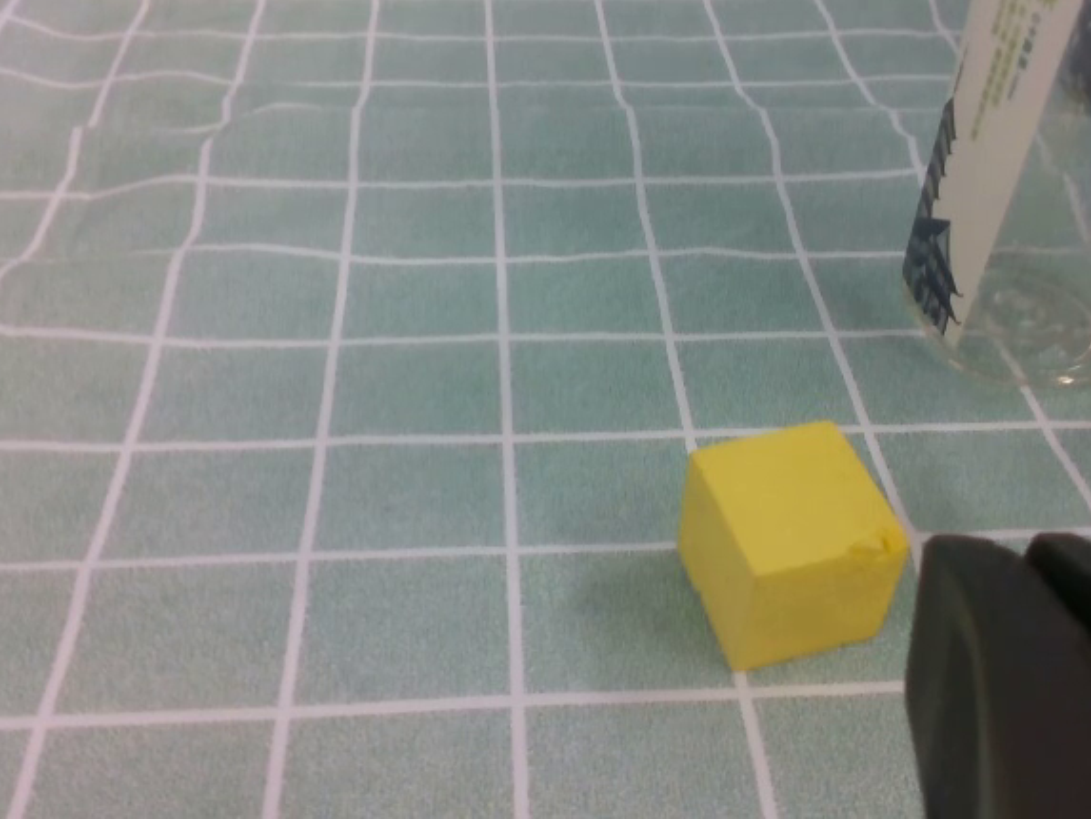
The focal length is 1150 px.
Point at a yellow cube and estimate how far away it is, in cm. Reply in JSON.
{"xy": [789, 543], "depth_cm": 22.7}
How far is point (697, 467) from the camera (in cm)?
24.2
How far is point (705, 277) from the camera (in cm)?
35.2
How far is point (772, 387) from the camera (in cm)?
31.6
